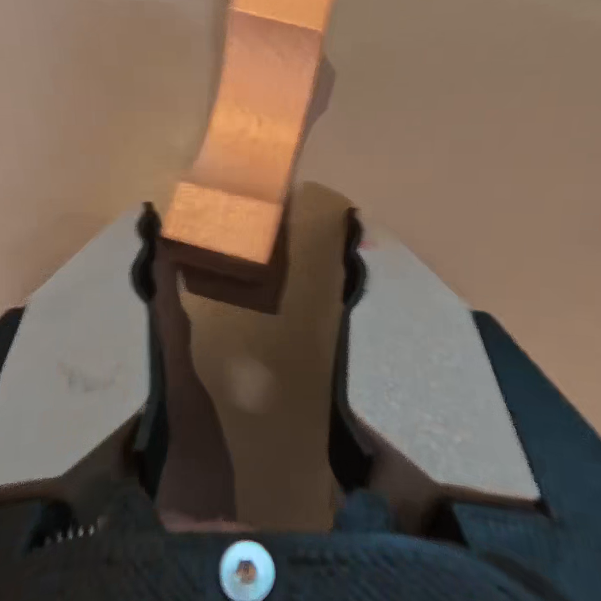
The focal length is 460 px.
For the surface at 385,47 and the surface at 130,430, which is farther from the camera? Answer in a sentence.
The surface at 385,47 sits farther back.
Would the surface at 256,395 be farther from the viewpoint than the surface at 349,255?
Yes
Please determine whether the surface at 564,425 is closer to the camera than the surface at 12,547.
No
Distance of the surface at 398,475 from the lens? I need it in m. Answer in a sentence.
Its depth is about 0.071 meters.
